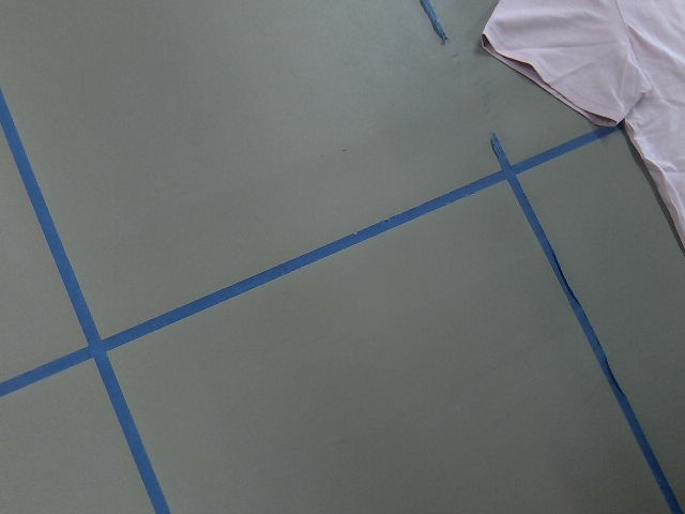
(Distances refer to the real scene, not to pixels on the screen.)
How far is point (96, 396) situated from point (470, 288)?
33.2cm

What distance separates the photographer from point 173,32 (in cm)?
45.4

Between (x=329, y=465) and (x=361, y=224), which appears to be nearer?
(x=329, y=465)

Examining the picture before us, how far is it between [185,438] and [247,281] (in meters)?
0.14

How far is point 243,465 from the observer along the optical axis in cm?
40.6

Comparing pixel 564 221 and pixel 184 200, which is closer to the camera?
pixel 184 200

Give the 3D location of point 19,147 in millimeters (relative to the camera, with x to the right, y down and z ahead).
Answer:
(-271, -95, 416)

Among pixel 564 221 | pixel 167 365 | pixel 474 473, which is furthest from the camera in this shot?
pixel 564 221

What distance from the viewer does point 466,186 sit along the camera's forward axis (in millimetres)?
479

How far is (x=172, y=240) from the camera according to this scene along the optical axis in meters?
0.42

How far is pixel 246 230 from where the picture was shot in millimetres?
437

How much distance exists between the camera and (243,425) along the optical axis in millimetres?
411

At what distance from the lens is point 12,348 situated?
391 millimetres

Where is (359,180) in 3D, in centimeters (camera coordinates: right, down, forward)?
(1.5, -7.4, 46.2)

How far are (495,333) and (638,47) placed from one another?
359mm

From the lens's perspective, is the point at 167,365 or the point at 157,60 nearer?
the point at 167,365

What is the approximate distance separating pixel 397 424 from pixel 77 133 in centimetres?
37.2

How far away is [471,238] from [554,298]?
9.9cm

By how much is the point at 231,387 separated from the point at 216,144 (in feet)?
0.70

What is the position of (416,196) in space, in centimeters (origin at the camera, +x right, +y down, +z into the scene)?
(7.0, -6.0, 46.9)

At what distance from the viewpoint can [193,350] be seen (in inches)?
16.29

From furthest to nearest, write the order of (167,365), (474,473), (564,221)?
(564,221) > (474,473) > (167,365)

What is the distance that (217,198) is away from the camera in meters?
0.44
